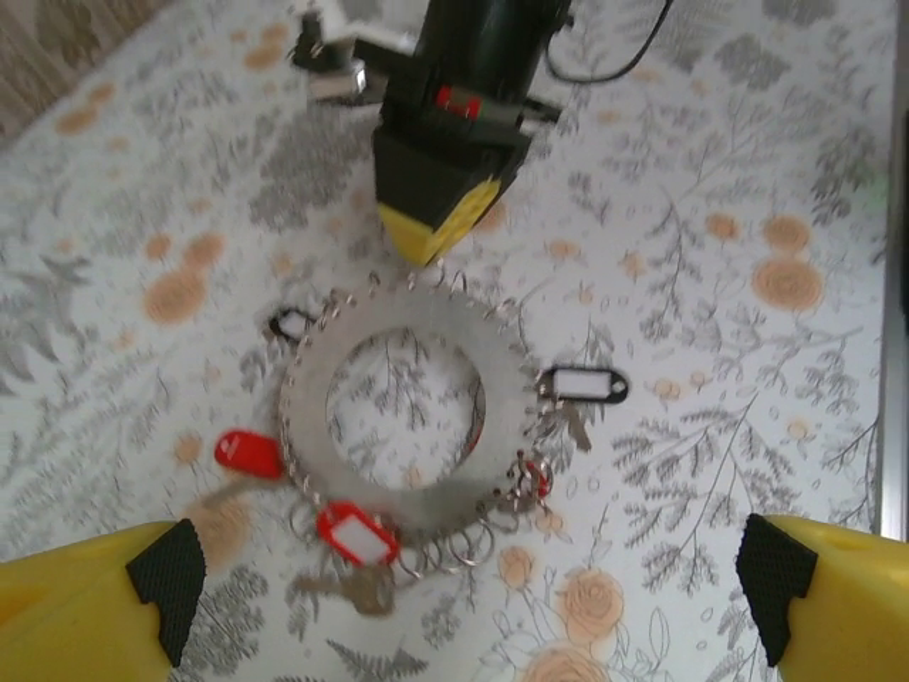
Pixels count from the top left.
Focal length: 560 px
In standard image coordinates, where y grows downward, which of the silver key @ 367,588 or the red tag @ 250,453 has the larger y value?
=> The silver key.
Which image direction, left or right, takes a centred tool toward the red tag @ 250,453?
=> Left.
